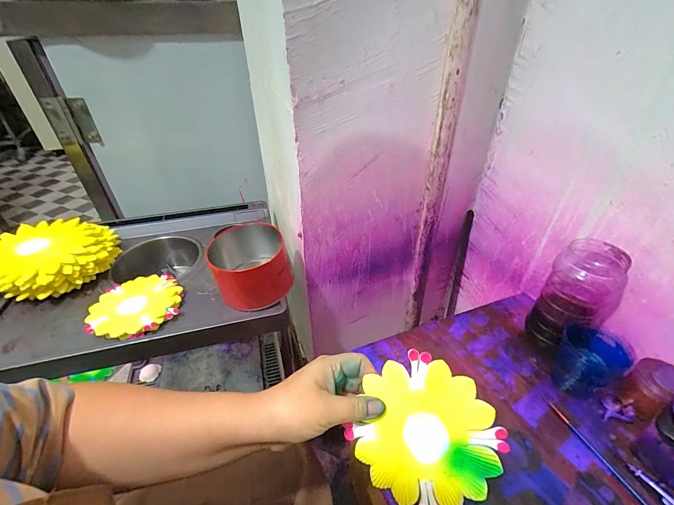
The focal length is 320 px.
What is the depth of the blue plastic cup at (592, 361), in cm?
43.1
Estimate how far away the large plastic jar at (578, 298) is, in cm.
46.0
